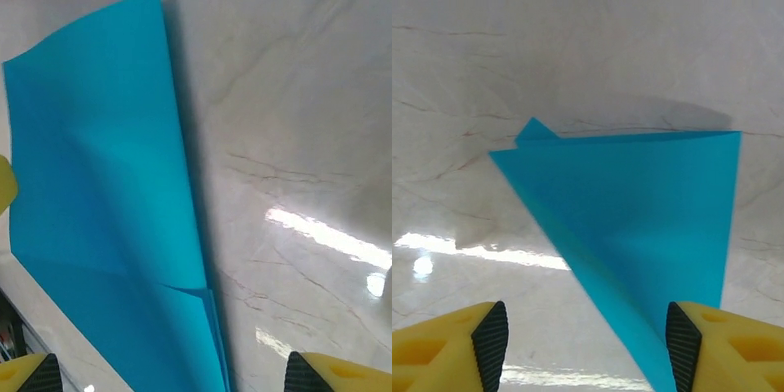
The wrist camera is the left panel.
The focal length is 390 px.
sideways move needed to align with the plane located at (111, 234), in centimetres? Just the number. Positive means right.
-2.6
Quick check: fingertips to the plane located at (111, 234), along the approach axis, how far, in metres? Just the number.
0.084
